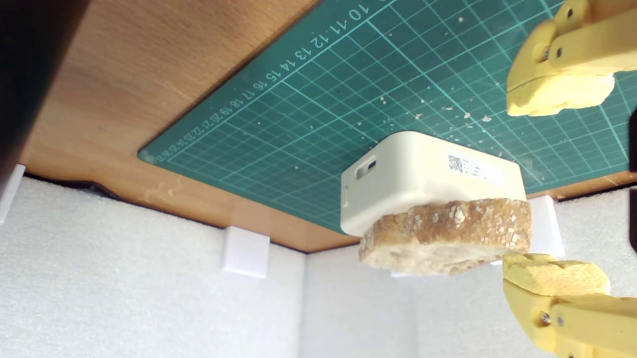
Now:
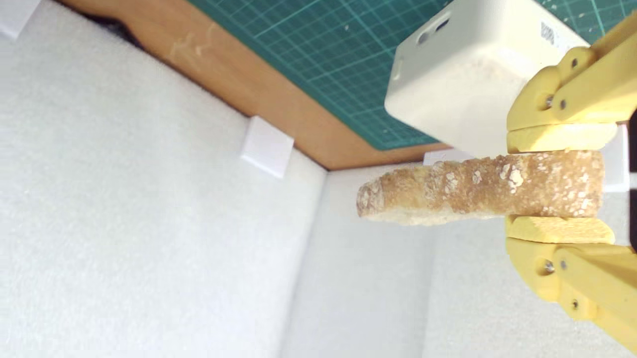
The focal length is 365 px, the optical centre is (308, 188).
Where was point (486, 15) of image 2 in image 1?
[402, 165]
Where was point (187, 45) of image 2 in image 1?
[159, 190]
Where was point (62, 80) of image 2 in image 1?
[49, 250]
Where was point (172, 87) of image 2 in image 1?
[150, 224]
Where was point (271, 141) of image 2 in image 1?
[249, 244]
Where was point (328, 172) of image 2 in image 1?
[307, 255]
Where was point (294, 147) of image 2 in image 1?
[271, 243]
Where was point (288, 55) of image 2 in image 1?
[252, 187]
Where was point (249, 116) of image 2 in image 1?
[224, 228]
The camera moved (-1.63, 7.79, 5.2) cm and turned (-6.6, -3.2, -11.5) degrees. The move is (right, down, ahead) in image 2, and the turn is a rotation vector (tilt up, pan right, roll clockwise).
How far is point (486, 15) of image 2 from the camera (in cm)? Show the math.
Match in image 1: (402, 165)
Lens distortion: small
Corrected for the turn = (402, 165) rotated by (6.6, 3.2, 11.5) degrees = (432, 144)
Disparity in y = 144 − 15 = 129 px
Pixels from centre = 144 − 188 = -44 px
Depth = (focal length × move down − pixels from centre × move ahead) / disparity = (365 × 7.79 − (-44) × 5.2) / 129 = (2843.35 − (-228.8)) / 129 = 3072.15 / 129 = 23.8 cm
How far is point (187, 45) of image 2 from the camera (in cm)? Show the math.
Match in image 1: (159, 190)
Lens distortion: small
Corrected for the turn = (159, 190) rotated by (6.6, 3.2, 11.5) degrees = (187, 121)
Disparity in y = 121 − 45 = 76 px
Pixels from centre = 121 − 188 = -67 px
Depth = (focal length × move down − pixels from centre × move ahead) / disparity = (365 × 7.79 − (-67) × 5.2) / 76 = (2843.35 − (-348.4)) / 76 = 3191.75 / 76 = 42.0 cm
